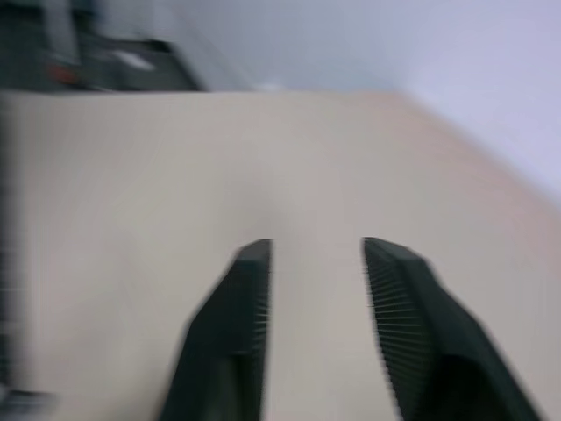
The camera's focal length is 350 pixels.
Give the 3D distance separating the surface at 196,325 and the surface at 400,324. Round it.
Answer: 4 centimetres.
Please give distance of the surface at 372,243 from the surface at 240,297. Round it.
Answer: 4 centimetres.
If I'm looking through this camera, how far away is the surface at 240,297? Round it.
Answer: 7 centimetres.
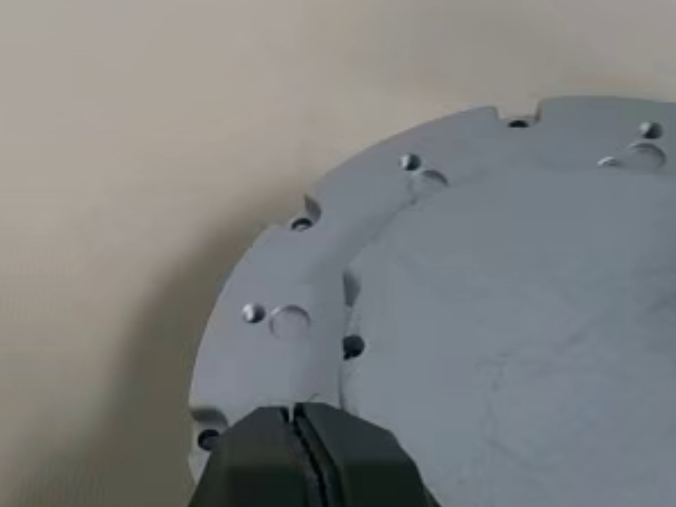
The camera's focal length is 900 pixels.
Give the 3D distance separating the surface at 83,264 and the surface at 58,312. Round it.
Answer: 1 centimetre.
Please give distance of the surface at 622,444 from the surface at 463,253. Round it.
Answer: 3 centimetres.
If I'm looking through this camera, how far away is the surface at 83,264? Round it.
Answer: 14 centimetres.
